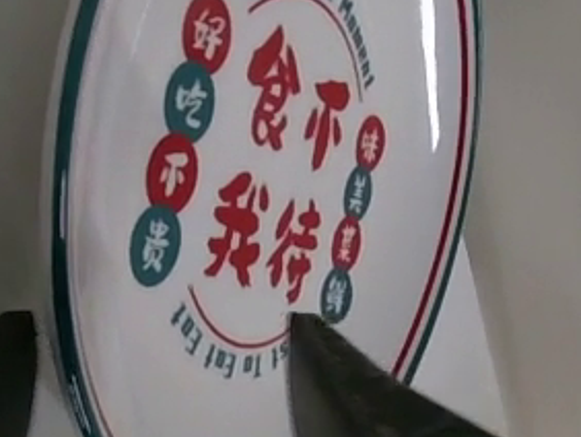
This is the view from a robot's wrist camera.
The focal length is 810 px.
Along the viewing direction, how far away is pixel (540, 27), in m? That's 0.279 m.
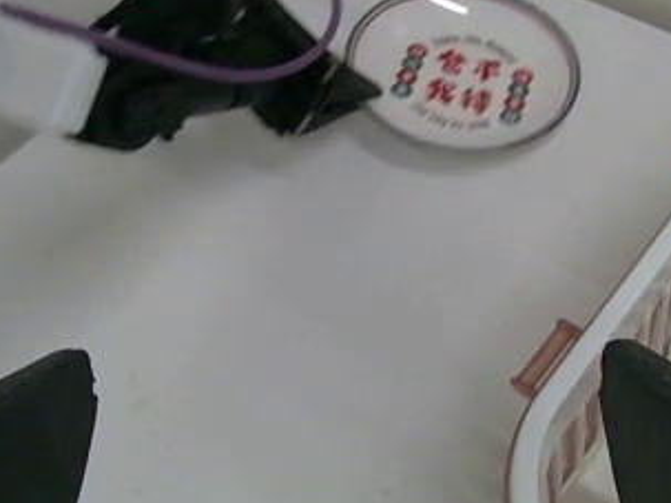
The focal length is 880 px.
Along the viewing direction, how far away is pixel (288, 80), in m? That's 0.650 m.
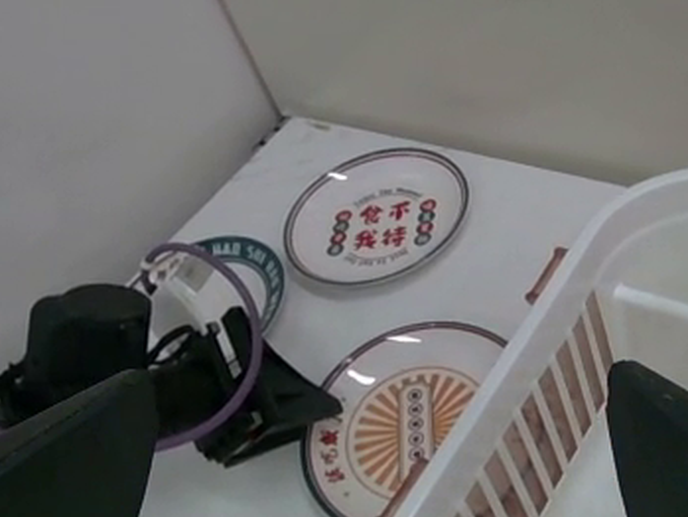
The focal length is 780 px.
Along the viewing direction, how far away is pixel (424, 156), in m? That's 0.848 m.
